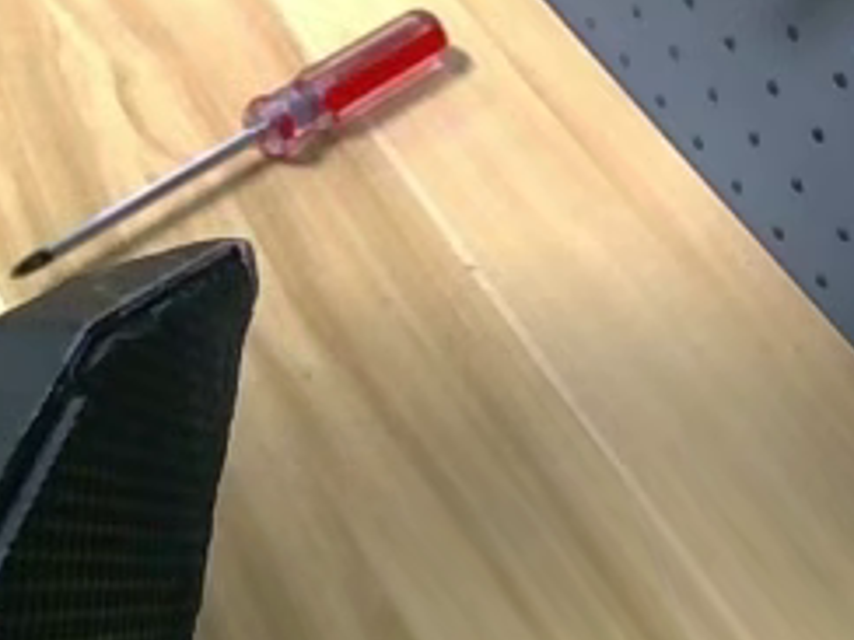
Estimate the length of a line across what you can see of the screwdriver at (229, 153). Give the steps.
True size ≈ 18.0 cm
Edges: (16, 275), (442, 32)
Apparent size = √((442 − 16)² + (275 − 32)²) = 490 px
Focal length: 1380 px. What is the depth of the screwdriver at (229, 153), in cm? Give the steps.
Depth = focal length × true size ÷ apparent size = 1380 × 18.0 ÷ 490 = 50.7 cm
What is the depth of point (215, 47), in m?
0.53
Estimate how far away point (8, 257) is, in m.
0.45
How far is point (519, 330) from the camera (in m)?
0.46
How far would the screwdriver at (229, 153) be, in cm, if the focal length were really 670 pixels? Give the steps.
Depth = focal length × true size ÷ apparent size = 670 × 18.0 ÷ 490 = 24.6 cm
